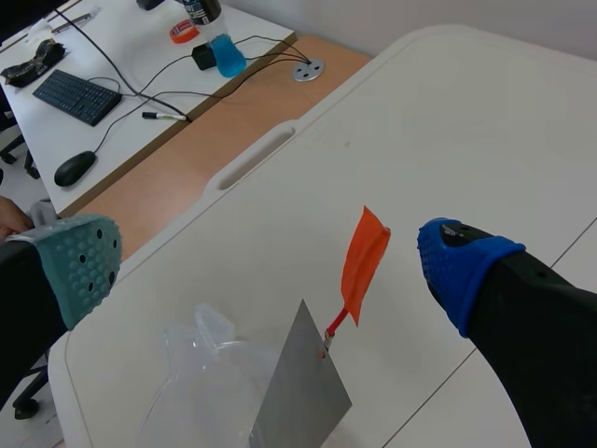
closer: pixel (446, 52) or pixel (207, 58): pixel (446, 52)
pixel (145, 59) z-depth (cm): 105.7
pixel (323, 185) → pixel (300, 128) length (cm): 8.3
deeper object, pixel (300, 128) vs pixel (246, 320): pixel (300, 128)
